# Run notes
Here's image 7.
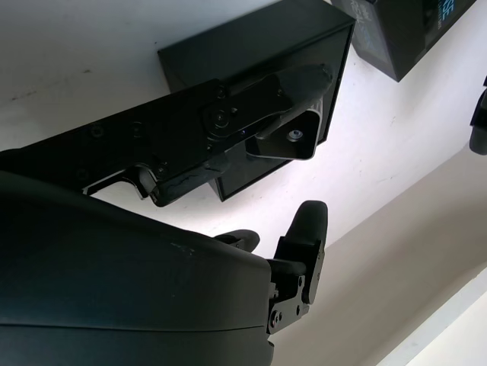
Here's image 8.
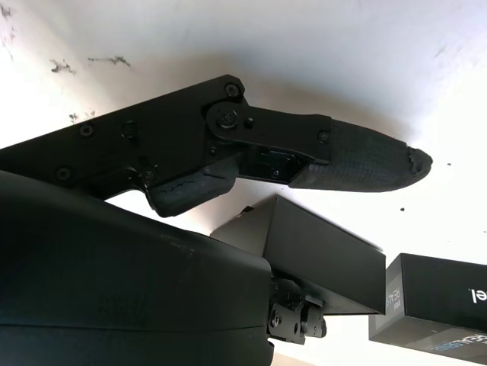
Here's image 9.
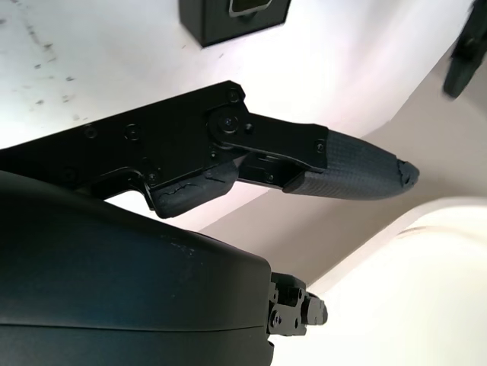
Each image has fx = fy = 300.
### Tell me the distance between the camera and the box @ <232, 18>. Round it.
0.23 m

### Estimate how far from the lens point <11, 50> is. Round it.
0.20 m

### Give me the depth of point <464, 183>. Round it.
1.07 m

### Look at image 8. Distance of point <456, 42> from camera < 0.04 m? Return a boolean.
false

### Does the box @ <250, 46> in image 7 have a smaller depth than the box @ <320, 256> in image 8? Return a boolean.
true

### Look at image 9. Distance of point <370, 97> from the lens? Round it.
0.65 m

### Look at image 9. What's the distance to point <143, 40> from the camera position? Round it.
0.24 m

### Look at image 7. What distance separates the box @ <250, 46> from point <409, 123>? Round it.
0.35 m

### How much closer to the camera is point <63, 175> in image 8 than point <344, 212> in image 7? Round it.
0.48 m

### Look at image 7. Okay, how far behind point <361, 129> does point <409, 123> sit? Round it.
0.08 m

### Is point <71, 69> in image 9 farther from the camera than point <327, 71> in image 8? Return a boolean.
true

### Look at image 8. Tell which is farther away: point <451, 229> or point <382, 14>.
point <451, 229>

